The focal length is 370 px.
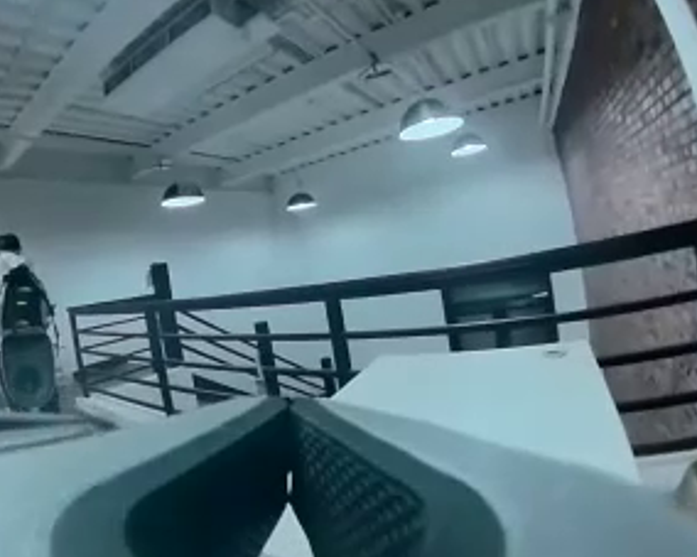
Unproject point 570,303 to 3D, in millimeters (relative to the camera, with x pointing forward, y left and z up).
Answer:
(5881, -3669, -491)

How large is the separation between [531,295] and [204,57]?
5.934 meters

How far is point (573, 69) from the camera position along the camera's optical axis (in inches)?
111.80

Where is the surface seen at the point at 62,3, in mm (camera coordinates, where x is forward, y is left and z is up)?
(1512, 1789, 1696)

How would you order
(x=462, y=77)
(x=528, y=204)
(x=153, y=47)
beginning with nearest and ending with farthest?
(x=153, y=47) < (x=462, y=77) < (x=528, y=204)

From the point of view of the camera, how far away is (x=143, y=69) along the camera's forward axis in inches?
83.90

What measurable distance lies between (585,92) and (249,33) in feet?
9.134

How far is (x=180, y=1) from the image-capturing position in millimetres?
1831

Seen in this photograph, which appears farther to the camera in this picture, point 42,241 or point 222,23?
point 42,241

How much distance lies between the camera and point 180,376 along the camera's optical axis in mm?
3801

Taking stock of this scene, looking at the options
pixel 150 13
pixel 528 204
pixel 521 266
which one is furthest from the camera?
pixel 528 204

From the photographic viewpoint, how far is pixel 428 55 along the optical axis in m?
3.596

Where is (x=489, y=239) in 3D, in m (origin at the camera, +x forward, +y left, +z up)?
(6.036, -2.339, 0.601)

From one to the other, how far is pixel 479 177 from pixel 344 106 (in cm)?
265.3

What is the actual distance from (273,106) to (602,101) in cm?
289.9

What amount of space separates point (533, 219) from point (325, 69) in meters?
4.269

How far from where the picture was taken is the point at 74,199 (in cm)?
383.5

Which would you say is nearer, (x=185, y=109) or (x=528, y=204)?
(x=185, y=109)

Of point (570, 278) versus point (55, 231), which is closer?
point (55, 231)

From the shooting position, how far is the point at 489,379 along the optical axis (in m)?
0.883

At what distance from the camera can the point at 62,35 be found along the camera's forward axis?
179.3 cm

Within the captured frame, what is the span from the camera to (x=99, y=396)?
9.595 feet

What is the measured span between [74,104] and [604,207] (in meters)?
5.250
